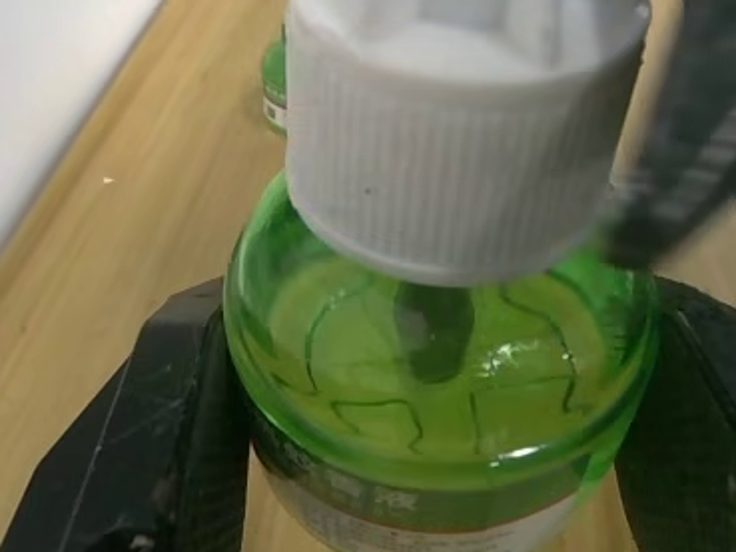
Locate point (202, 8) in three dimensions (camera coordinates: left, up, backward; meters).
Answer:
(0.098, 0.158, -0.455)

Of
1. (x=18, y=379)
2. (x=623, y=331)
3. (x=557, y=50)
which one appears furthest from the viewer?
(x=18, y=379)

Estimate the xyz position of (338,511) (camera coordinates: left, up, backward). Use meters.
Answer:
(0.003, -0.022, -0.074)

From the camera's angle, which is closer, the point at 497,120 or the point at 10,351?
the point at 497,120

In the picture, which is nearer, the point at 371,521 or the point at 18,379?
the point at 371,521

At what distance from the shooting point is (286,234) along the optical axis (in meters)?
0.072

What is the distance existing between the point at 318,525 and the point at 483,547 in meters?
0.016

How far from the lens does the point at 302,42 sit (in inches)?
2.15

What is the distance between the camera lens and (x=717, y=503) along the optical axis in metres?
0.067

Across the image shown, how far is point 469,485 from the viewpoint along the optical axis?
2.71 inches

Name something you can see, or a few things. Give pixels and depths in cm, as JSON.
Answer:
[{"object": "liquid bottle", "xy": [441, 391], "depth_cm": 6.7}]

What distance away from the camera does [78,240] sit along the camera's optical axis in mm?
331

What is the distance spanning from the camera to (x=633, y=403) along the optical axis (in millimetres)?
73

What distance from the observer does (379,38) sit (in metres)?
0.051

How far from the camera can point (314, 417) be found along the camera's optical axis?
0.228ft

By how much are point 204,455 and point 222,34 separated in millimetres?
405
